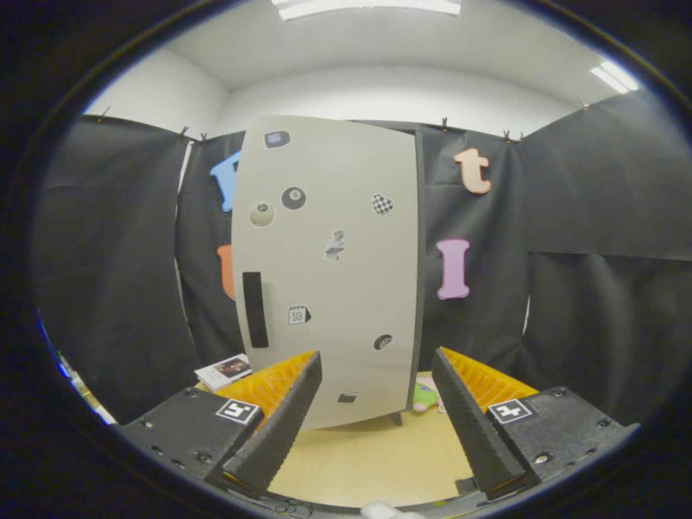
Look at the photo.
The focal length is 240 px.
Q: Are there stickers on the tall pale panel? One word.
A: Yes
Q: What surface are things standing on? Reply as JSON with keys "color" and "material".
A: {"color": "pale yellow-brown", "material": "wood-look"}
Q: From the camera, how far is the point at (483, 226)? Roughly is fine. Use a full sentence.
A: From the viewpoint of this photo, the point at (483, 226) is 38 in away.
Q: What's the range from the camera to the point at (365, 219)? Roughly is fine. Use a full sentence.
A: Measured from the camera, the point at (365, 219) is 16 in away.
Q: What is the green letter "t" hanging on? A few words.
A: It's peach, on a black curtain.
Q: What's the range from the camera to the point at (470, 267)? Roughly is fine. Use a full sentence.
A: Looking through the camera, the point at (470, 267) is about 39 in away.
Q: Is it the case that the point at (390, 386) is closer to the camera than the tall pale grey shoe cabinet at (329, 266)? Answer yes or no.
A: no
